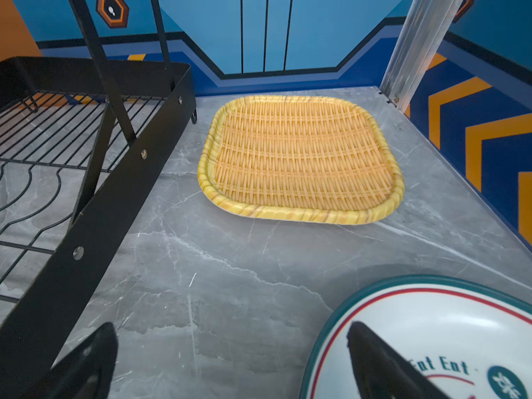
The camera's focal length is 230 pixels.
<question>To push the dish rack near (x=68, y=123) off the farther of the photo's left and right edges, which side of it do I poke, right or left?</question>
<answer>Left.</answer>
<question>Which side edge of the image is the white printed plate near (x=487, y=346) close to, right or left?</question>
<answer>Right.</answer>
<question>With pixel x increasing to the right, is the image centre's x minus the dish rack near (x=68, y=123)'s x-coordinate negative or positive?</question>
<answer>Positive.</answer>
